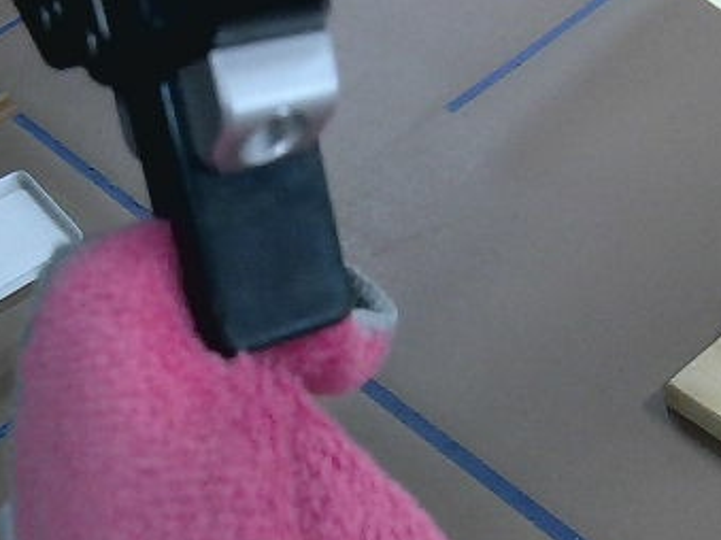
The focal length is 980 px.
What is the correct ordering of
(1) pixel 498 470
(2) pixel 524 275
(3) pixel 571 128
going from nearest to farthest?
(1) pixel 498 470, (2) pixel 524 275, (3) pixel 571 128

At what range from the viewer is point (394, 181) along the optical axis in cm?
65.8

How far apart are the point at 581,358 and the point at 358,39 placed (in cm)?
35.3

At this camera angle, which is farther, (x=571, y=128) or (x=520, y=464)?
(x=571, y=128)

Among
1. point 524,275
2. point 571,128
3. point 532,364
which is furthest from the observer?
point 571,128

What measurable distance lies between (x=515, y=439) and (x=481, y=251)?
0.449 ft

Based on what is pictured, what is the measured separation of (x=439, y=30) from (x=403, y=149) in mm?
142

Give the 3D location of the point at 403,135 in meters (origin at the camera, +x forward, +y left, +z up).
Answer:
(0.691, -0.028, 0.092)

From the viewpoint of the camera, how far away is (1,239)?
66.6cm

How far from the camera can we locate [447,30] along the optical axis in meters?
0.78

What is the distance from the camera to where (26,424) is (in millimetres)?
183

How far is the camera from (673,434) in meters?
0.50

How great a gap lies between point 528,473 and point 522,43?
14.66 inches

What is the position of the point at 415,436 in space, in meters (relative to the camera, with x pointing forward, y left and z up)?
(0.512, -0.029, -0.087)

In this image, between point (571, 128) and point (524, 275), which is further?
point (571, 128)

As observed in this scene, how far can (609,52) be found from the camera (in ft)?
2.39

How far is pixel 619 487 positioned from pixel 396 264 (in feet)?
0.64

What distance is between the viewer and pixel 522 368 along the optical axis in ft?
1.76

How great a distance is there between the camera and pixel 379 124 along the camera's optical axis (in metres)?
0.70

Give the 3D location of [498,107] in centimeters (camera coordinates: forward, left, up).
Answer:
(70.0, -9.3, 11.1)

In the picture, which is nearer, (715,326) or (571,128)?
(715,326)

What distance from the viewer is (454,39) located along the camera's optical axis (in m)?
0.76

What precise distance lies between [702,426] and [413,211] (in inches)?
8.85
